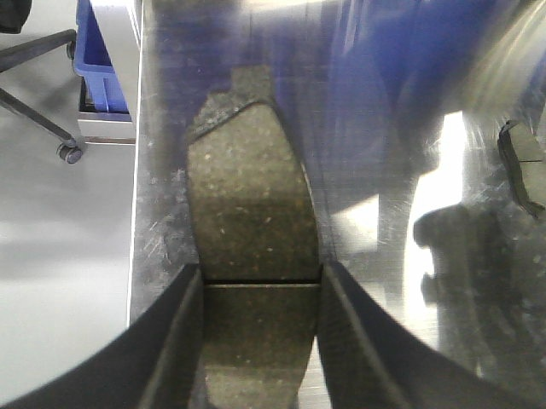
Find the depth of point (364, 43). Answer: About 50.9 cm
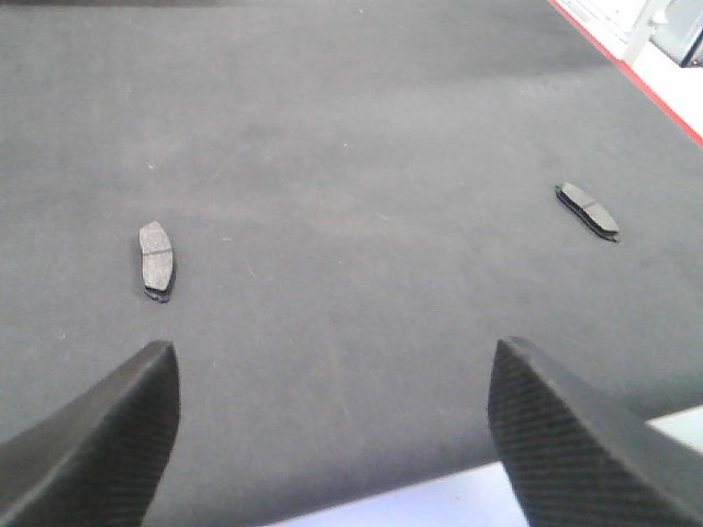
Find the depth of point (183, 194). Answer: About 69.5 cm
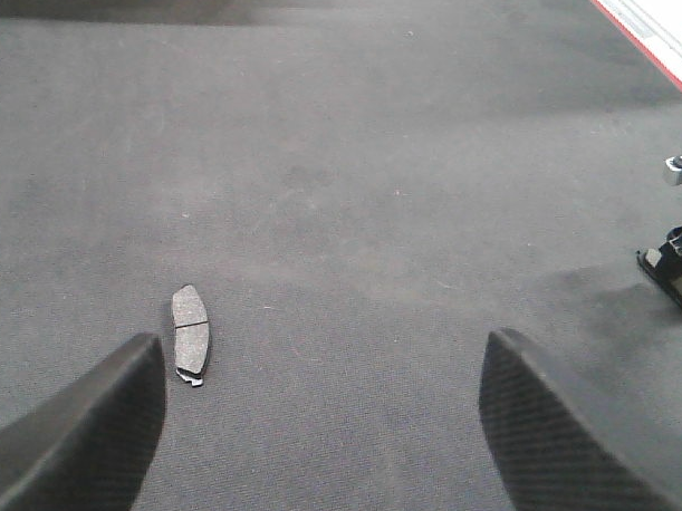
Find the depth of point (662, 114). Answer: About 92.8 cm
